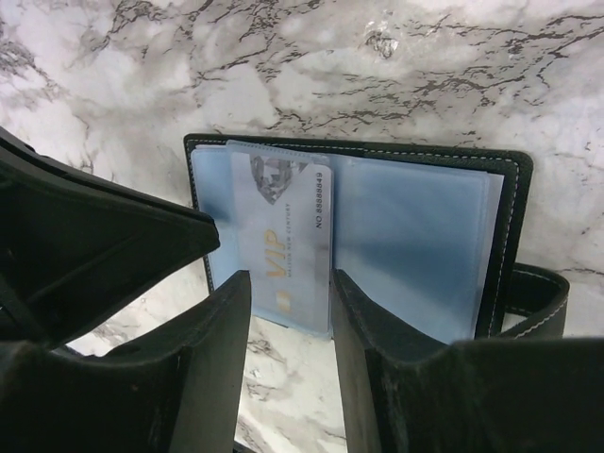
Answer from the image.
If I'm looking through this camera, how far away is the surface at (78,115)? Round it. 25 centimeters.
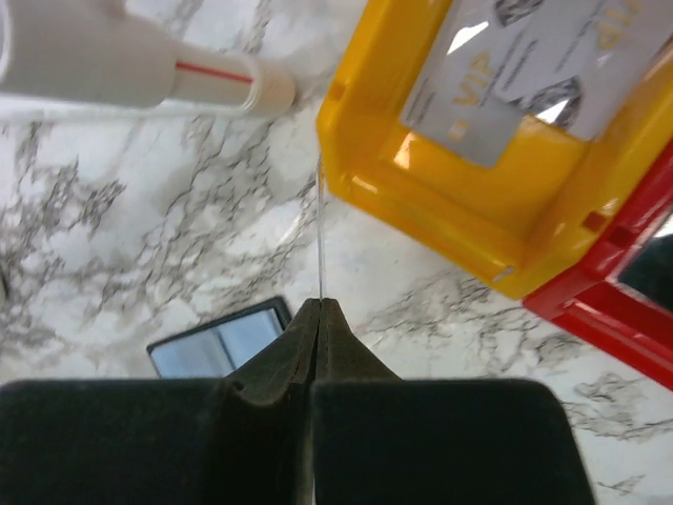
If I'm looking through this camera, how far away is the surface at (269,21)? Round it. 26 centimeters.
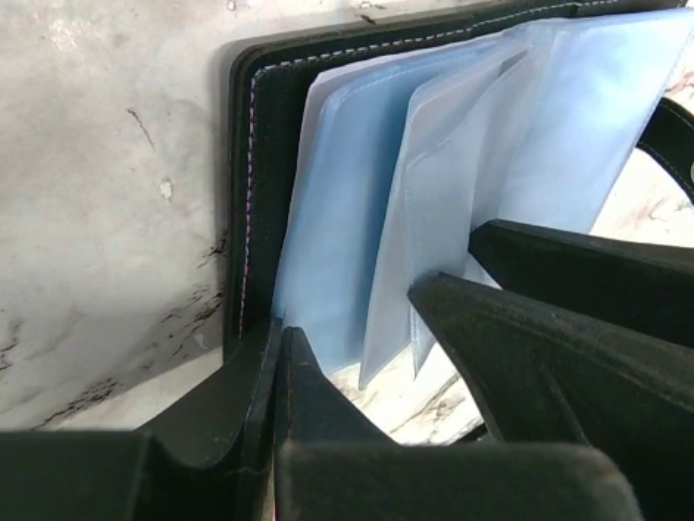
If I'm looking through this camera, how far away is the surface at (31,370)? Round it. 11 centimeters.
